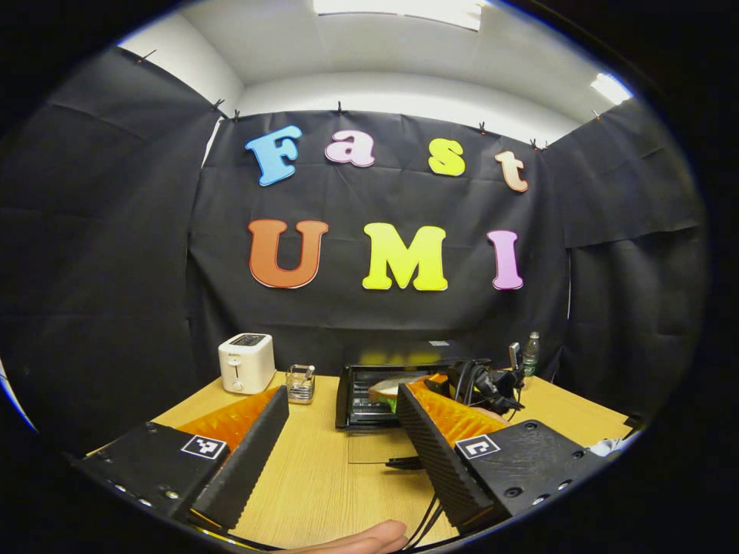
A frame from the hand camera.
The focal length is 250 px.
- Can you measure the spot at pixel (x=473, y=266) to the spot at pixel (x=248, y=354)?
[A] 56 cm [B] 23 cm [C] 36 cm [D] 87 cm
- [D] 87 cm
- Compare the spot at pixel (x=473, y=266) with the spot at pixel (x=267, y=418): which one is closer to the camera?
[A] the spot at pixel (x=473, y=266) [B] the spot at pixel (x=267, y=418)
- [B] the spot at pixel (x=267, y=418)
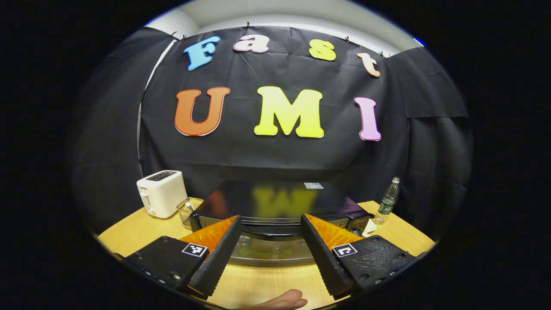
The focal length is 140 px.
- Can you measure the spot at pixel (x=264, y=133) to the spot at pixel (x=239, y=113)?
[A] 16 cm [B] 25 cm
- [A] 16 cm
- Compare the spot at pixel (x=239, y=113) with the spot at pixel (x=204, y=202): which one is closer to the camera?
[A] the spot at pixel (x=239, y=113) [B] the spot at pixel (x=204, y=202)
- [B] the spot at pixel (x=204, y=202)
